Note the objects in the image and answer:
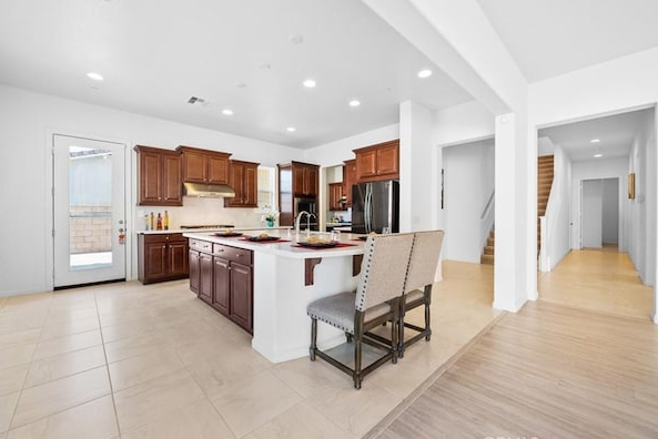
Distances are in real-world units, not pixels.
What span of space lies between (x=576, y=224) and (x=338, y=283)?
9.70m

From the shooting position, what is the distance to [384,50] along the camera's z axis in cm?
286

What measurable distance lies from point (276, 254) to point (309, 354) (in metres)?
0.86

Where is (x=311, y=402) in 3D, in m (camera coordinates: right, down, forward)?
(-0.11, 1.08, 1.66)

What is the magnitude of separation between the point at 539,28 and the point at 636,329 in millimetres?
2978

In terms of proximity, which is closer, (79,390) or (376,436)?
(376,436)

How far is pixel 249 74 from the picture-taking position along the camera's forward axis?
3366 mm

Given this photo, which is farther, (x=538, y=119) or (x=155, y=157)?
(x=155, y=157)

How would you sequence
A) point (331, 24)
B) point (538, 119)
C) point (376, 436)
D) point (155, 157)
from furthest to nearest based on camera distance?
point (155, 157), point (538, 119), point (331, 24), point (376, 436)

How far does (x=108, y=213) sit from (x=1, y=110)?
1.75m

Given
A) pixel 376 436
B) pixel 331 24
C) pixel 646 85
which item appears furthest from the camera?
pixel 646 85

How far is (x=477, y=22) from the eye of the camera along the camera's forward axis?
7.58ft

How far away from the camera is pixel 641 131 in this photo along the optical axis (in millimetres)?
4702

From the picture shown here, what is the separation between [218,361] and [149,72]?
130 inches

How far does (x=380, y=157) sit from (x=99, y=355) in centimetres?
437

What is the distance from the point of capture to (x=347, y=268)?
2.46 meters

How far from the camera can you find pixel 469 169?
637cm

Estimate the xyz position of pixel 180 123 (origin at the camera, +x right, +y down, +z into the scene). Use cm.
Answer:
(-276, -178, 514)

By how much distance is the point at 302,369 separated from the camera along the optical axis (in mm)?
2012

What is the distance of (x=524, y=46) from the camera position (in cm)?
290

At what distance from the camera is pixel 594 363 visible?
2.14 metres

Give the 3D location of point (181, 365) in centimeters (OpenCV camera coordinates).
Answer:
(-108, 107, 205)

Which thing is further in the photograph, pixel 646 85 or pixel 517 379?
pixel 646 85
